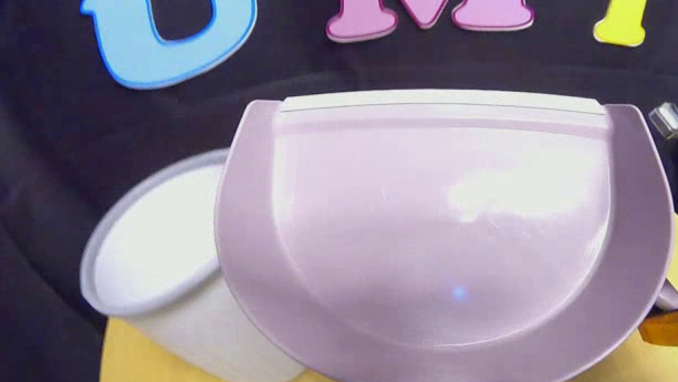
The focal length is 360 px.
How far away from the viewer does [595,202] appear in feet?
0.437

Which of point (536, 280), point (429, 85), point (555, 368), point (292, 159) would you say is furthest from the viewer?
point (429, 85)

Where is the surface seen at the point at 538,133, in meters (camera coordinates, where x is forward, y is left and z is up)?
(0.147, -0.092, 0.034)

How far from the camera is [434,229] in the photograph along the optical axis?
5.97 inches

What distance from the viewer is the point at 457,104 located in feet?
0.518

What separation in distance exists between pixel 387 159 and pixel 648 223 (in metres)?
0.124

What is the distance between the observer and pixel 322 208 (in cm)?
16.9

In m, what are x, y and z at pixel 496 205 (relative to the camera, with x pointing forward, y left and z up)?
(0.147, -0.070, -0.006)

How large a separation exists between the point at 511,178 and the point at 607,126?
0.063 meters

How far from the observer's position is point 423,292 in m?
0.143

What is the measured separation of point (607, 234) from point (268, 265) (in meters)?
0.158

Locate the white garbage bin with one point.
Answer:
(169, 280)

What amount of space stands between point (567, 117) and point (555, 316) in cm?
10.9

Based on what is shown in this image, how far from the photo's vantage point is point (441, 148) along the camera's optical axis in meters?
0.159

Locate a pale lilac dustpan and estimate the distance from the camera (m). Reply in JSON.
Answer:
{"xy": [440, 241], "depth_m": 0.149}

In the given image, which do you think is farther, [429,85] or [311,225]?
[429,85]

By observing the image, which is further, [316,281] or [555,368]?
[316,281]

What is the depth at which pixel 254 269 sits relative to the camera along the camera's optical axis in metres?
0.148

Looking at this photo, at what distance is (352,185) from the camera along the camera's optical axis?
168 millimetres
